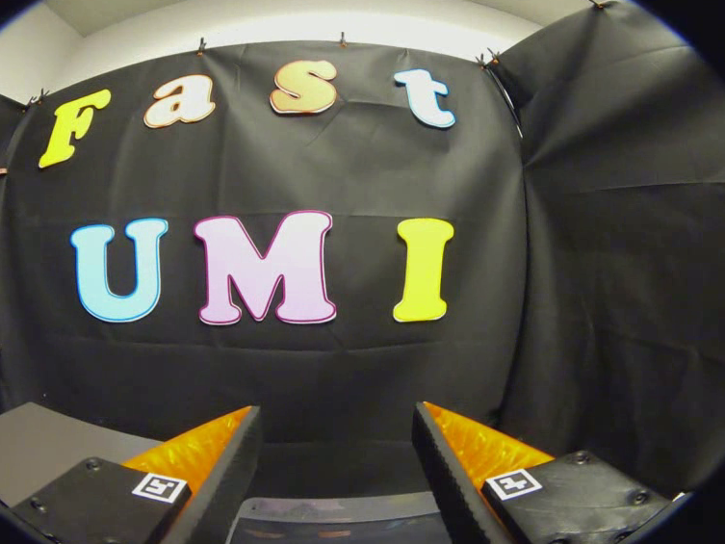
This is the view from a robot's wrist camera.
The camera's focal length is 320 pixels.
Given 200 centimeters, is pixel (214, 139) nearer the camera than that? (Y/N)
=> Y.
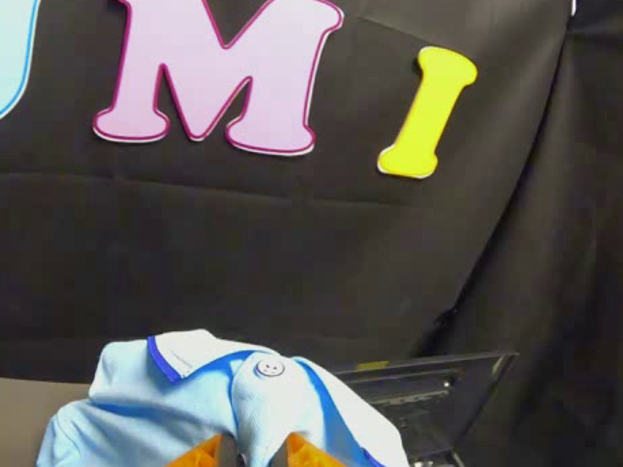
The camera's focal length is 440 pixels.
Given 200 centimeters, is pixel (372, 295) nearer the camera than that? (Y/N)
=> Y.
